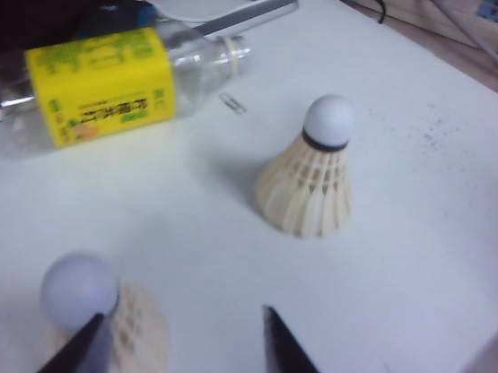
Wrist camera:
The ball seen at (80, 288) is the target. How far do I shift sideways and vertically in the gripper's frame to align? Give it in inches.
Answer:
Aligning the claw with the ball seen at (80, 288) in gripper coordinates takes 1.6 in left and 1.1 in down.
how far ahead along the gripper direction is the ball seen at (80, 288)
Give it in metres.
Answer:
The approach-axis offset between the TCP and the ball seen at (80, 288) is 0.037 m.
